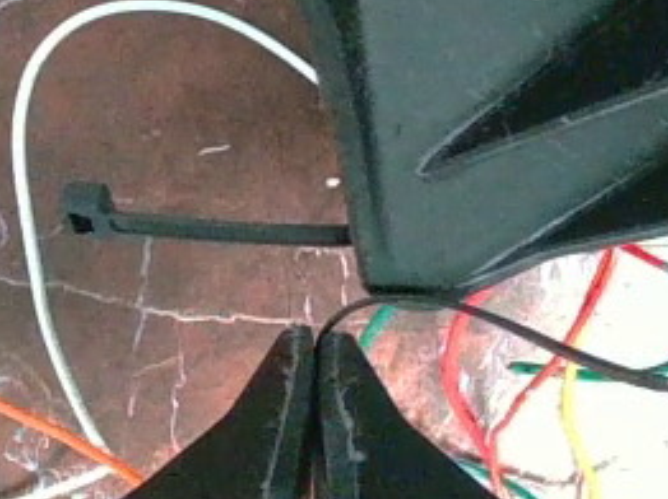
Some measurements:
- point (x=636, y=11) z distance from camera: 0.10 meters
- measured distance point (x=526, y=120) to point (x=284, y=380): 0.04 meters
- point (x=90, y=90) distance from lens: 0.19 meters
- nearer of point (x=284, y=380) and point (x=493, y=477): point (x=284, y=380)
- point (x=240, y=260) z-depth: 0.20 meters
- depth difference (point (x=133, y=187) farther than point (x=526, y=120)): 0.09 meters
